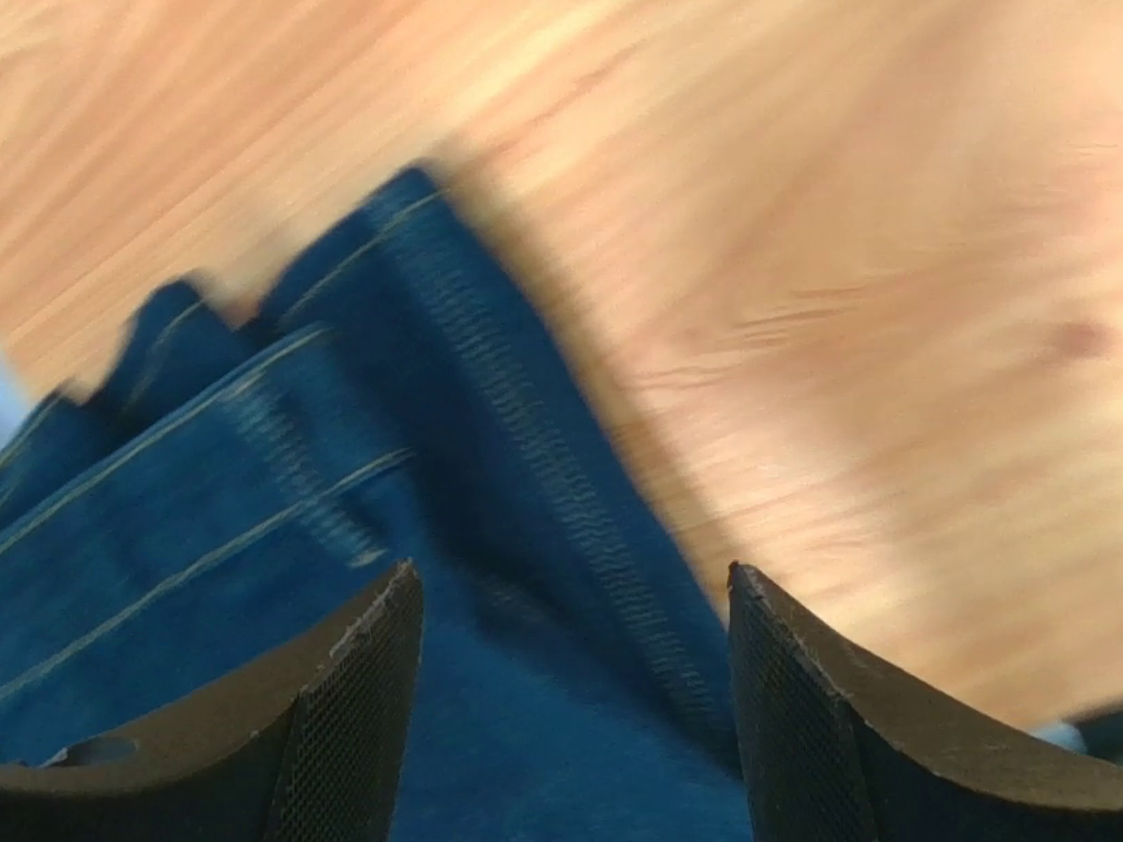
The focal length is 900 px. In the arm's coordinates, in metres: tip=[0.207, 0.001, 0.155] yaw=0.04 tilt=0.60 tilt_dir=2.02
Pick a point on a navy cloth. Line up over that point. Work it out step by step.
Navy cloth: at (337, 440)
Where the gripper would land: (703, 382)
Error right in the image ≈ -0.080 m
Error up in the image ≈ 0.000 m
Image right, in the arm's axes = (cos(yaw), sin(yaw)) = (cos(0.04), sin(0.04)) = (0.999, 0.040)
Image up, in the arm's axes = (-sin(yaw), cos(yaw)) = (-0.040, 0.999)
Move = error right × image right + error up × image up = -0.080 × (0.999, 0.040) + 0.000 × (-0.040, 0.999) = (-0.080, -0.003) m
Goal = tip + move = (0.207, 0.001) + (-0.080, -0.003) = (0.127, -0.002) m
Distance to move = √((-0.080)² + (-0.003)²) = 0.080 m
Lined up to begin with (within 0.02 m)? 0.080 ≥ 0.02, so no
